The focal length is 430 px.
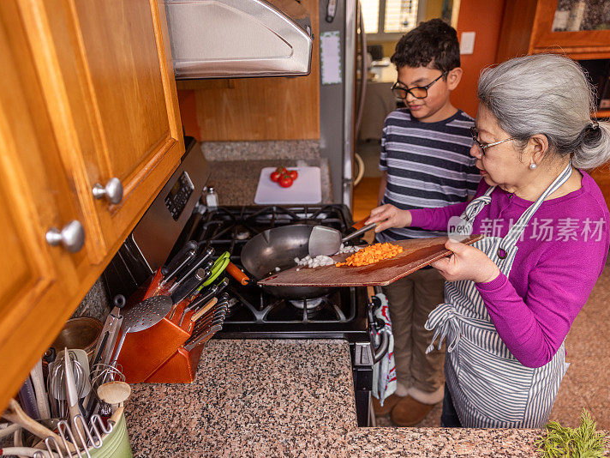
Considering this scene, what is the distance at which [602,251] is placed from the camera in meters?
1.02

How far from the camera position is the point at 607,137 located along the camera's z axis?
101cm

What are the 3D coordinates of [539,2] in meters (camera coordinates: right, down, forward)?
(1.45, -1.40, 2.68)

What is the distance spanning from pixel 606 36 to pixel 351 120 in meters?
1.75

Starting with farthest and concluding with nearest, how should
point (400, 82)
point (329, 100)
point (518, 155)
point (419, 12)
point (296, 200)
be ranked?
point (419, 12)
point (329, 100)
point (296, 200)
point (400, 82)
point (518, 155)

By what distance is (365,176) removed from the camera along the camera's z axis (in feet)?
16.9

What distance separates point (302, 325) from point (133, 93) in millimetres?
728

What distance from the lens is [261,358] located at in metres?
1.11

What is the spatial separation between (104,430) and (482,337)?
1.01 m

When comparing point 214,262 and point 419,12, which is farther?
point 419,12

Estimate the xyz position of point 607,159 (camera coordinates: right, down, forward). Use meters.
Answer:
(0.73, -0.17, 1.05)

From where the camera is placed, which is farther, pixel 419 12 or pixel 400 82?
pixel 419 12

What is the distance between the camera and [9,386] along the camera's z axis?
413 millimetres

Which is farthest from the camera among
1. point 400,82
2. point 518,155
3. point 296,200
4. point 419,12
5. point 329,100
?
point 419,12

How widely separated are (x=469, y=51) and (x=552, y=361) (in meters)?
2.73

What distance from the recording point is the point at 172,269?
110cm

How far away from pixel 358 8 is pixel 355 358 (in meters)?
2.21

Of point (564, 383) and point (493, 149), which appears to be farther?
point (564, 383)

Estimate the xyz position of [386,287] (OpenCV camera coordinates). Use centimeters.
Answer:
(38, 28, 202)

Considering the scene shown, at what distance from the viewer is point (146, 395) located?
3.28 ft

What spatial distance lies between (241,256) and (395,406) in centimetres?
129

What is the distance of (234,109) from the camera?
250cm

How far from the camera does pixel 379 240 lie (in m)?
1.99
